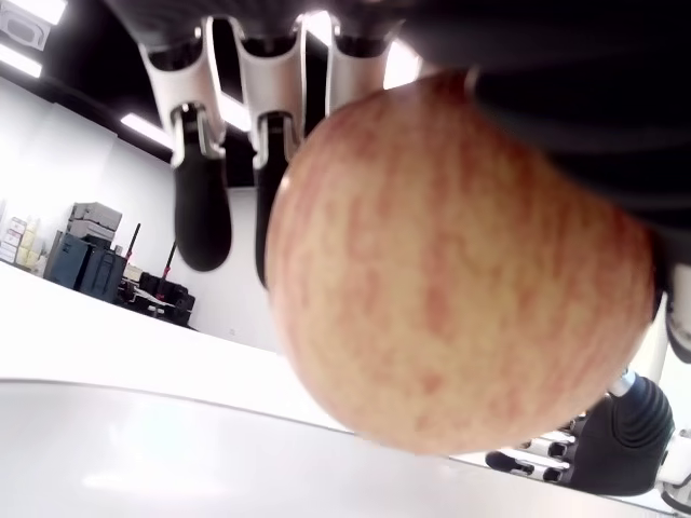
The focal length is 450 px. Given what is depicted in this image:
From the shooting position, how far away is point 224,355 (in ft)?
2.069

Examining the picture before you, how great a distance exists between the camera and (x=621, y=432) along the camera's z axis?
0.500 feet

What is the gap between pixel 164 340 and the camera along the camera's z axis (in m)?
0.552

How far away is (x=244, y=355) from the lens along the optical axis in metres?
0.703

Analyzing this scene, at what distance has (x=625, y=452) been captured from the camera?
14.9 cm

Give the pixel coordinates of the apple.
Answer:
(454, 270)

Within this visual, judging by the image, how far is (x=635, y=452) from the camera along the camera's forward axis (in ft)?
0.480

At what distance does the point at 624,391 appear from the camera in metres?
0.151

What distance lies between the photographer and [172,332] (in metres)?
0.627
